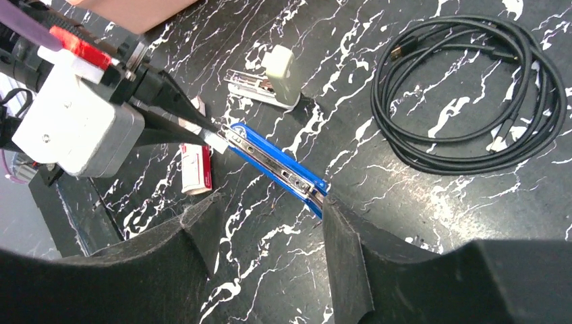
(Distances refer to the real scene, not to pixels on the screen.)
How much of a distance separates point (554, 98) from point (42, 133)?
38.2cm

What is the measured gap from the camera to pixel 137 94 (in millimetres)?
196

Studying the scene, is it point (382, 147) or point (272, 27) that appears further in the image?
point (272, 27)

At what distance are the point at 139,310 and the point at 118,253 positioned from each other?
18 millimetres

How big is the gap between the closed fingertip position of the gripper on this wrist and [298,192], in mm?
164

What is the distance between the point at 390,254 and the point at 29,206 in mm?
699

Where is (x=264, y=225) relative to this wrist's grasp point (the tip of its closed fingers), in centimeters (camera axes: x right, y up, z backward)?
(-1.8, -5.5, -19.9)

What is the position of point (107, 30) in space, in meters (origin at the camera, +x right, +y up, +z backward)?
(-0.339, 0.255, -0.547)

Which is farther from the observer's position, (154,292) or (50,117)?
(50,117)

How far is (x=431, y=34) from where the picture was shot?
0.303 meters

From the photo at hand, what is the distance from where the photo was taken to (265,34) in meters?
0.399

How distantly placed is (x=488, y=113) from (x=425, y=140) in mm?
63

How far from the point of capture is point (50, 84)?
0.146 metres

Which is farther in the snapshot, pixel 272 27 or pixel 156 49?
pixel 156 49

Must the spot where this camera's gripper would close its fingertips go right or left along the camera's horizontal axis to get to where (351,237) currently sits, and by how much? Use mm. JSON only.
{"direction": "right", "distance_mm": 27}

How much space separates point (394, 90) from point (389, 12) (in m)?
0.098

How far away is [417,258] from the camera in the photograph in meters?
0.065

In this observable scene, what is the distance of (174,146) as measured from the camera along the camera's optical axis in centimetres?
42.8

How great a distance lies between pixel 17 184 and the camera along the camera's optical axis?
22.66 inches

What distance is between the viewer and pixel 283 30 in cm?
38.8

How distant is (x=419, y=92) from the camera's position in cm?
30.6

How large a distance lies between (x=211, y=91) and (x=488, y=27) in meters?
0.333

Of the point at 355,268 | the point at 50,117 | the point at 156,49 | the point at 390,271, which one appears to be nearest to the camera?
the point at 390,271

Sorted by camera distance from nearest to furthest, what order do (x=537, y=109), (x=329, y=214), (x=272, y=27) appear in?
(x=329, y=214) → (x=537, y=109) → (x=272, y=27)

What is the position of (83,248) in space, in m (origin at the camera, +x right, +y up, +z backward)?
(-0.325, -0.134, -0.464)

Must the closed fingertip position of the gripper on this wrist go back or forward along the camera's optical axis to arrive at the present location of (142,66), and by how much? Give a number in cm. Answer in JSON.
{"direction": "forward", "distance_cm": 4.3}

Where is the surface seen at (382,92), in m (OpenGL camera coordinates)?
(0.103, 0.077, -0.311)
